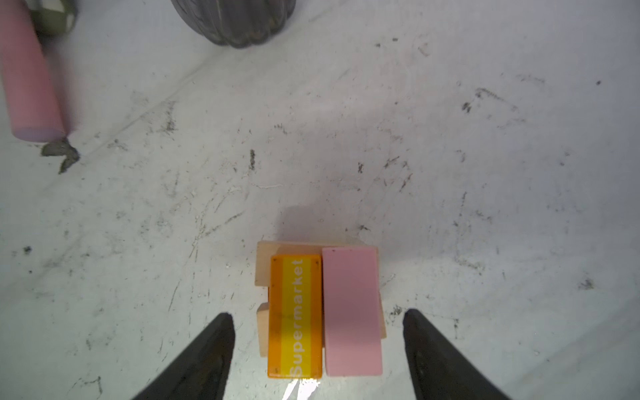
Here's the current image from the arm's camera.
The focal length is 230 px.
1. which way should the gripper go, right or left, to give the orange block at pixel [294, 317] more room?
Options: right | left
right
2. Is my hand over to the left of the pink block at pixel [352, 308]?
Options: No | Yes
Yes
